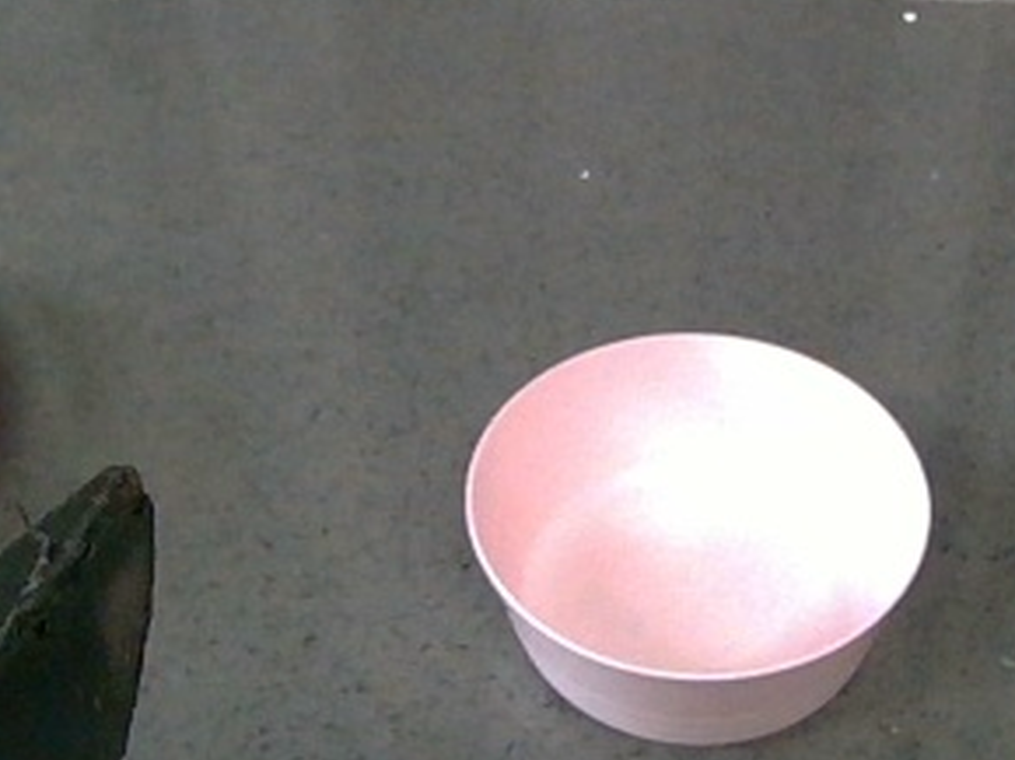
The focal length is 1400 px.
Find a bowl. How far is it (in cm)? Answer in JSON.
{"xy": [694, 509], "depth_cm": 42.4}
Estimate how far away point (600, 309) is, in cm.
50.9
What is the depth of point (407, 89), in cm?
65.1
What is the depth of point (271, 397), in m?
0.469
